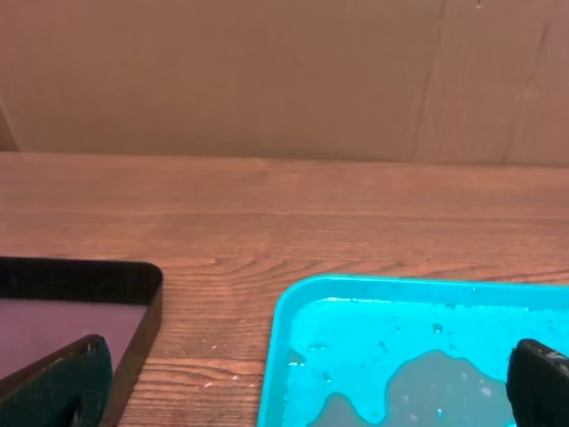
depth of the table at <283, 218> - 0.472 metres
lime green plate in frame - false
